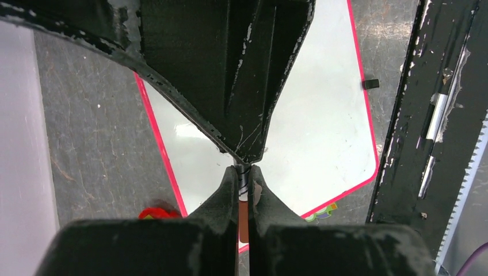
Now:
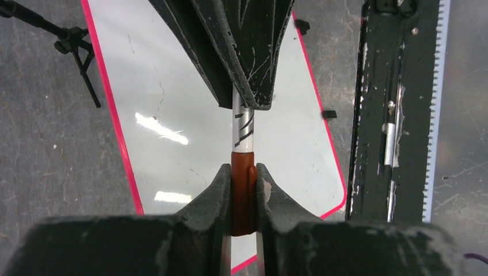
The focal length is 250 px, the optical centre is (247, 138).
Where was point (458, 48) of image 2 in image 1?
out of view
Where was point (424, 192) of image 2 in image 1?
[467, 170]
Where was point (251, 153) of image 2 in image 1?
moved
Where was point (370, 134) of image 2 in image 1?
[415, 105]
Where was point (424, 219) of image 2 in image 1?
[459, 197]
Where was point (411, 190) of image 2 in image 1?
[452, 167]
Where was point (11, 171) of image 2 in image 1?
[67, 126]
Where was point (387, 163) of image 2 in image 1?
[429, 137]
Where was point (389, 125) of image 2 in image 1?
[441, 96]
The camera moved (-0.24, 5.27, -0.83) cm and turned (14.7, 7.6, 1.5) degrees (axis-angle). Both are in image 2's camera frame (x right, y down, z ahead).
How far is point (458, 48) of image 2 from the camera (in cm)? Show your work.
Same point in image 1: out of view, so can't triangulate
Estimated depth ~ 40.3 cm
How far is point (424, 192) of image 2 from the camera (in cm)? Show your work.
Same point in image 1: (467, 170)
Lens distortion: small
With the camera's turn undone = (467, 170) rotated by (-14.7, -7.6, -1.5) degrees = (427, 227)
Shift in y = 227 - 192 = 35 px
Pixels from centre = 227 - 138 = 89 px
Depth = (focal length * move down - pixels from centre * move ahead) / shift = (250 * 5.27 - 89 * (-0.83)) / 35 = (1317.5 - (-73.87)) / 35 = 1391.37 / 35 = 39.8 cm
